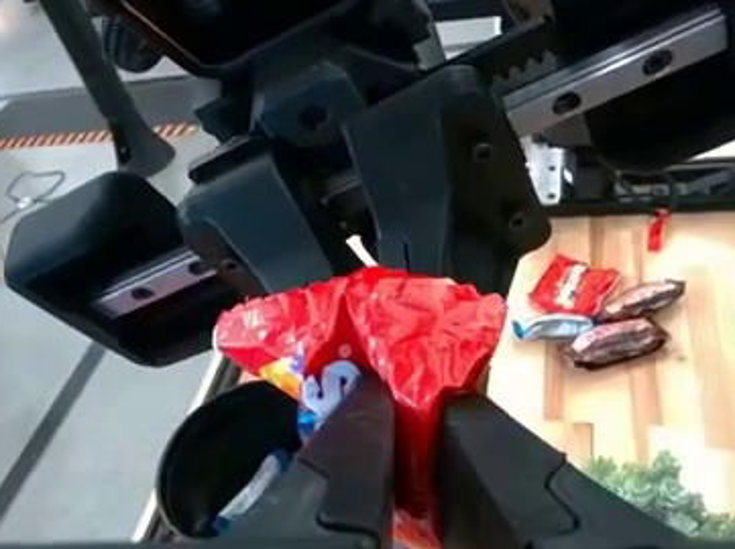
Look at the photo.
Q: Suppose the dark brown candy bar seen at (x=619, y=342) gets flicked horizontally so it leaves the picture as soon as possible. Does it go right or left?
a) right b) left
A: a
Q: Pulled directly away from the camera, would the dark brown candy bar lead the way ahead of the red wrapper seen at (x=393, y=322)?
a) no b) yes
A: b
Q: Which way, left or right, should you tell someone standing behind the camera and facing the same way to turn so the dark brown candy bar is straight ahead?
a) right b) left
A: a
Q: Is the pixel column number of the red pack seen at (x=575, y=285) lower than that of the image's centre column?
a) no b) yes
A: a
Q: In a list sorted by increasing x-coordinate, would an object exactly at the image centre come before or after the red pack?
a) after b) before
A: b
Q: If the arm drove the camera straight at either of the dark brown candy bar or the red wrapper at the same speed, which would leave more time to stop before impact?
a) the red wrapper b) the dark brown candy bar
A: b
